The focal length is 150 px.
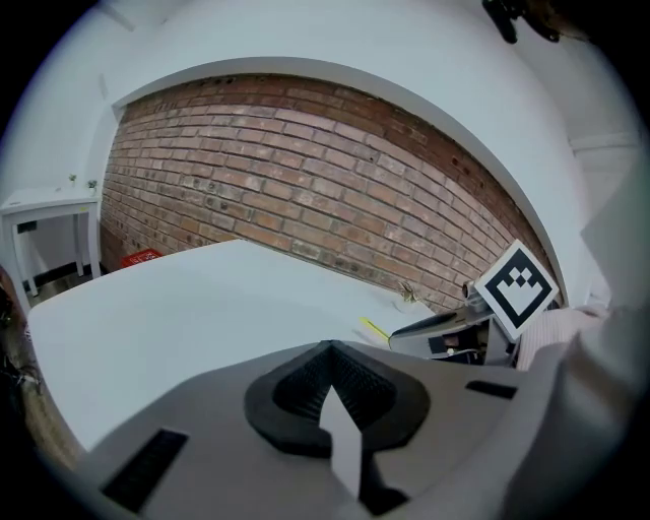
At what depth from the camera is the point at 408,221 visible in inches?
21.13

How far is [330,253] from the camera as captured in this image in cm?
56.5

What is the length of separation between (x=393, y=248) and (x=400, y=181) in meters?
0.26

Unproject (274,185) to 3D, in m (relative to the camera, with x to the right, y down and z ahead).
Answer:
(-0.192, -0.278, 0.504)

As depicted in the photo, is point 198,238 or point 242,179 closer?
point 242,179

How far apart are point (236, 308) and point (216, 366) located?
0.11 m

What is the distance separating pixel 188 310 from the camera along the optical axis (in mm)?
167

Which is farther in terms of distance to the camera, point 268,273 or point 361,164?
point 361,164

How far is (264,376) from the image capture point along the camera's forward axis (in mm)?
60

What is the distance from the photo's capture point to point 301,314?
27.4 centimetres

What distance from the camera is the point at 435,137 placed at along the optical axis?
0.45m

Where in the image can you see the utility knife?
(373, 326)

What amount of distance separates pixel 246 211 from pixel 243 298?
406mm

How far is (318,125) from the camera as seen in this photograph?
1.479 ft

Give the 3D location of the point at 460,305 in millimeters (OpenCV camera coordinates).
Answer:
(684, 223, 630)

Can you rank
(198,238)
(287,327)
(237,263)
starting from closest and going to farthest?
(287,327), (237,263), (198,238)

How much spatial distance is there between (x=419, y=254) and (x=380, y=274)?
18.6cm

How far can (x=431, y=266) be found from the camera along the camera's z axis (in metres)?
0.58
